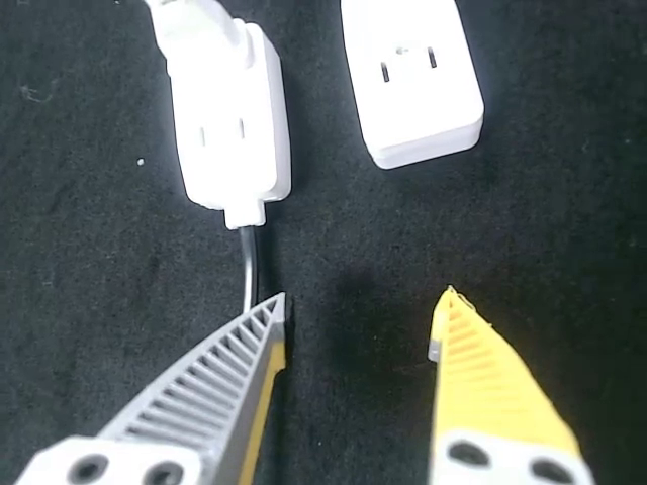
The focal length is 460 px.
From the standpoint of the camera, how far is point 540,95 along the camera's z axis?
5.08 inches

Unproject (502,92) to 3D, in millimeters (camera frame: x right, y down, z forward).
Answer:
(54, -41, 131)

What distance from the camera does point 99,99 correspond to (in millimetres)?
161

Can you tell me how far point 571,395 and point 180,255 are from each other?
11.9 cm

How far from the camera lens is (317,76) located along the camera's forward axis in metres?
0.144

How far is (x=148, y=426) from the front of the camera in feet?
0.264

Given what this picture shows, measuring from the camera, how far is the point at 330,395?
0.134 metres

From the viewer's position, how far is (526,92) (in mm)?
130

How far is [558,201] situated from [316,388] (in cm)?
8.6

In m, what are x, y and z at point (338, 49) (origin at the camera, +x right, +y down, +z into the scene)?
(0.008, -0.058, 0.143)

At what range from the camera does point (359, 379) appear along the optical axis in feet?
0.436

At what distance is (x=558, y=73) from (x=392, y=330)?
3.37 inches

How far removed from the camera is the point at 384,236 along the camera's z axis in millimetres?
135

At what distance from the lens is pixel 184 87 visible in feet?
0.425

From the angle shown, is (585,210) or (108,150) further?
(108,150)

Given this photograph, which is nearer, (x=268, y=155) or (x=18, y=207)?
(x=268, y=155)

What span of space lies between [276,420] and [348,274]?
49 millimetres

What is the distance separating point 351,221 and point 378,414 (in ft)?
0.183

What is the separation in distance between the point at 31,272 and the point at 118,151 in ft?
0.172

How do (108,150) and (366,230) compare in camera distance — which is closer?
(366,230)

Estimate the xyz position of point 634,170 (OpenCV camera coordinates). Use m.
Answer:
(0.085, -0.018, 0.122)
